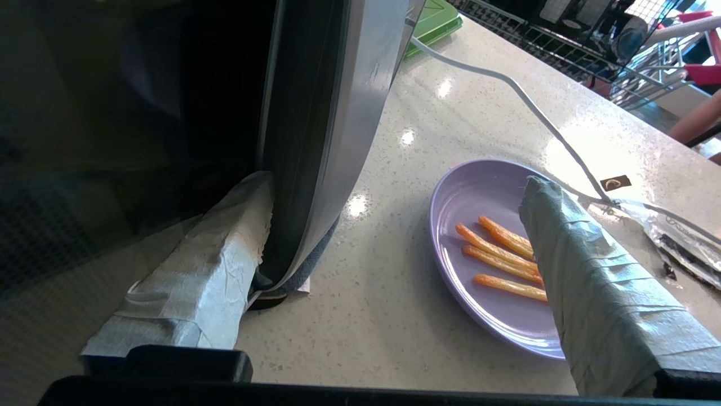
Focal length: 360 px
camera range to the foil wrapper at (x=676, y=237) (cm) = 41.7
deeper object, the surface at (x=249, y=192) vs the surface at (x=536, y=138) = surface at (x=536, y=138)
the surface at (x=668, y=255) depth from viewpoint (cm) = 40.4
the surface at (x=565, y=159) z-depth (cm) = 45.0
